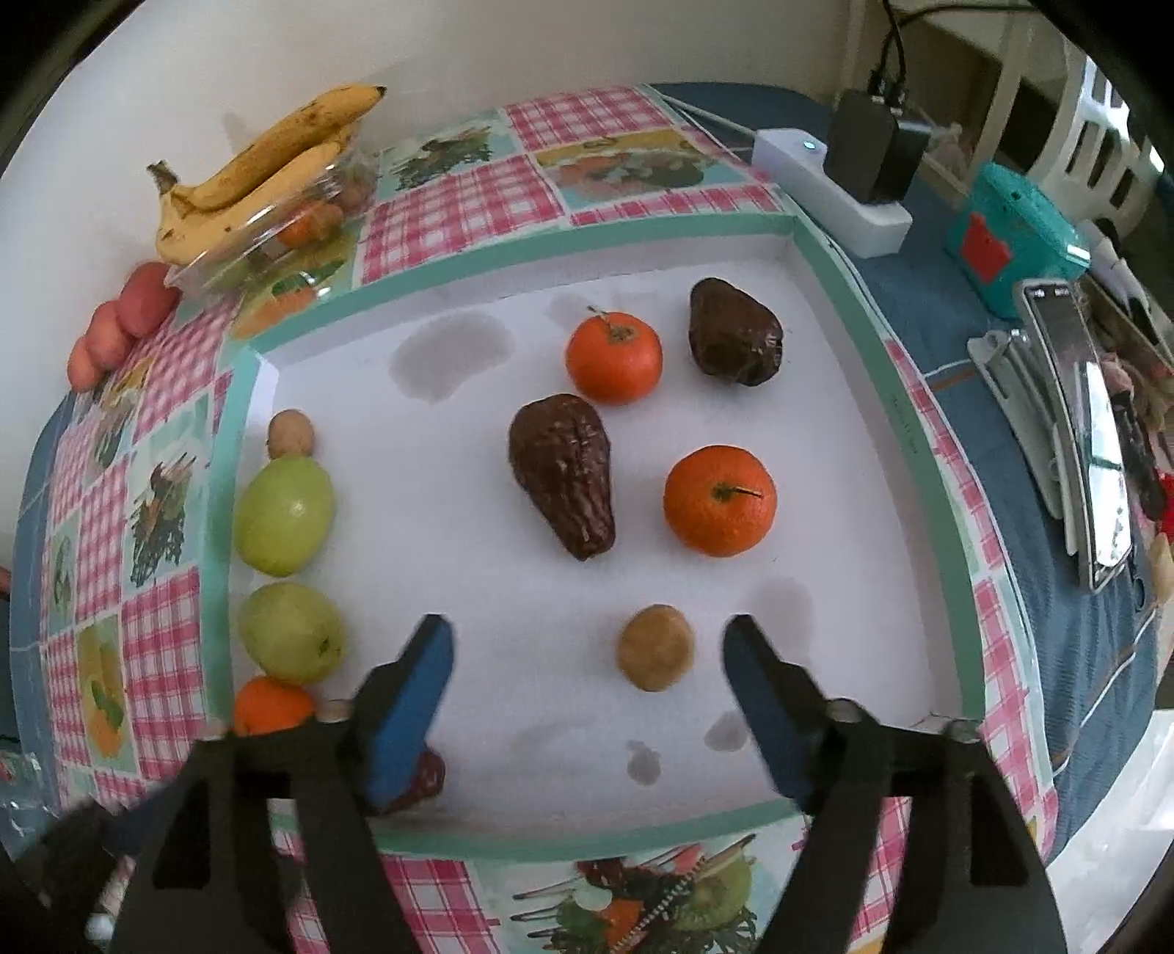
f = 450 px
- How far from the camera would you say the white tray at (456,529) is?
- Around 16.8 centimetres
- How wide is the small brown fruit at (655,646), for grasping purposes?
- Around 2.6 centimetres
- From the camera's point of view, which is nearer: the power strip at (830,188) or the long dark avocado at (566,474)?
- The long dark avocado
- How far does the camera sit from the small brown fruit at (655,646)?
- Around 13.1 centimetres
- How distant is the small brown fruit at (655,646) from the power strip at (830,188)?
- Around 27.0 centimetres
